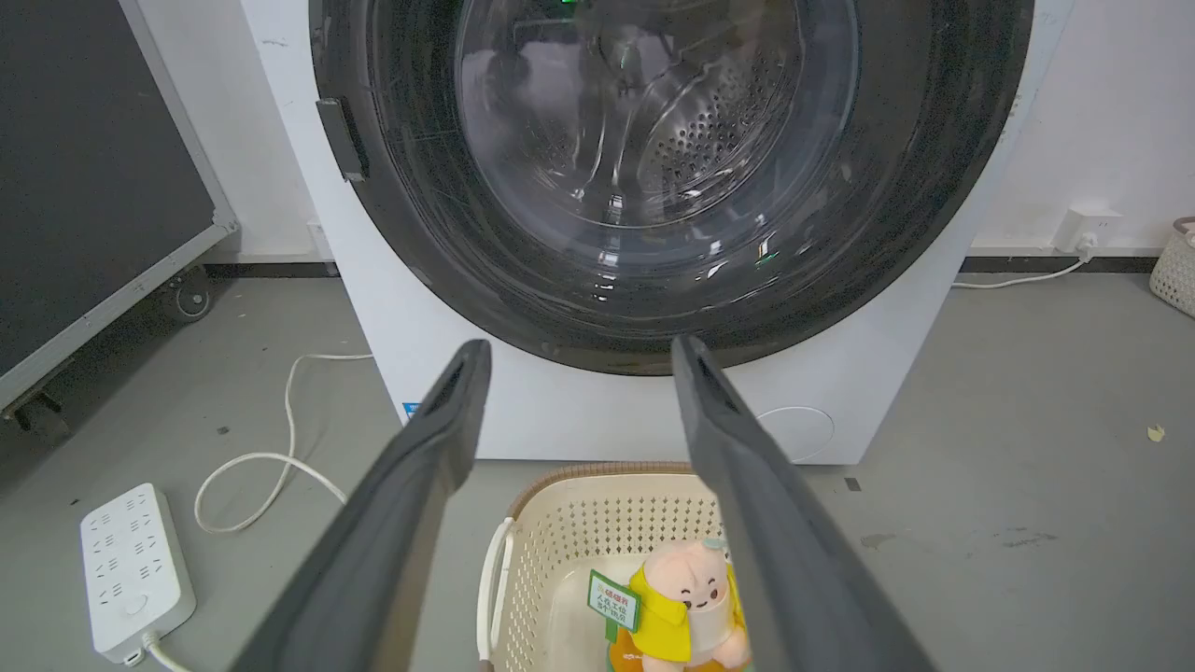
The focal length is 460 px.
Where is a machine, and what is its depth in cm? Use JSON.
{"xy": [579, 347], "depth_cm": 44.5}
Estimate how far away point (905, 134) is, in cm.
32.1
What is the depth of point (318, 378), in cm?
83.1
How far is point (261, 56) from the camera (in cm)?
33.9
